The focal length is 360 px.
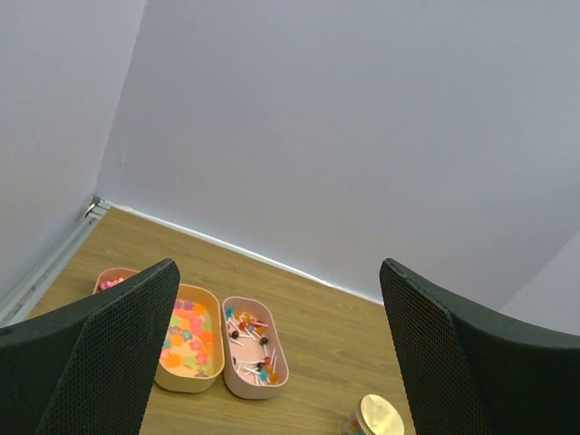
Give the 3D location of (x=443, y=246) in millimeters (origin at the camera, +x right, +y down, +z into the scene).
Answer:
(417, 67, 976)

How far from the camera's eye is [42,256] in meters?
0.621

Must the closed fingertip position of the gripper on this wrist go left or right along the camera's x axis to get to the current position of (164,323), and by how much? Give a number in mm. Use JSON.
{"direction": "left", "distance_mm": 42}

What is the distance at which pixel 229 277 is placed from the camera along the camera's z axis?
0.800 metres

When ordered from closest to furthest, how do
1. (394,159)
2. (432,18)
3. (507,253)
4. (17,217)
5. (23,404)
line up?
1. (23,404)
2. (17,217)
3. (432,18)
4. (394,159)
5. (507,253)

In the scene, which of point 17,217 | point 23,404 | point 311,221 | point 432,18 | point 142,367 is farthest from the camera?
point 311,221

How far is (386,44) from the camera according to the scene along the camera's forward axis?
2.355ft

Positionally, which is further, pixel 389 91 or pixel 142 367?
pixel 389 91

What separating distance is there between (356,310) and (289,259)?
22.4 centimetres

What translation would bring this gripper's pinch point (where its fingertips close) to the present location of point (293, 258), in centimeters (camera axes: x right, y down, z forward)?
(0.8, 8.1, 80.9)

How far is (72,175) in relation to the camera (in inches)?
24.96

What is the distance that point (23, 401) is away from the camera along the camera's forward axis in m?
0.065

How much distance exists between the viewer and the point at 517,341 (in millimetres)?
64

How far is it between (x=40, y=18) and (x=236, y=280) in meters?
0.574

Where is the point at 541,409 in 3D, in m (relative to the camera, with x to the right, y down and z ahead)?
(0.040, 0.030, 0.057)

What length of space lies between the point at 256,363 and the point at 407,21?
71.5 cm

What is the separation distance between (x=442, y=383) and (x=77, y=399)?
0.286ft

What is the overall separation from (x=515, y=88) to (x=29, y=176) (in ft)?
3.049

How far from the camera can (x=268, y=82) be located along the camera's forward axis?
73.8 centimetres

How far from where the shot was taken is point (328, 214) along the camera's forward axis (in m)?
0.901

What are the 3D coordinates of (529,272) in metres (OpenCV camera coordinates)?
(0.707, 0.150, 1.046)

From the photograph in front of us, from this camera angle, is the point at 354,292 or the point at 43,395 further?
the point at 354,292

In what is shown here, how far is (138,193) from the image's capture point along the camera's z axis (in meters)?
0.839

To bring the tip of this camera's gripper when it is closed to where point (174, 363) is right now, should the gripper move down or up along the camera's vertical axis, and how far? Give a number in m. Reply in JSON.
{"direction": "down", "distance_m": 0.200}

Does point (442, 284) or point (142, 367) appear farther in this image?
point (442, 284)

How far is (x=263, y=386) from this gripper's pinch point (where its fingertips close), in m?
0.460

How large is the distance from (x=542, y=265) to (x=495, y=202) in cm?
29.8
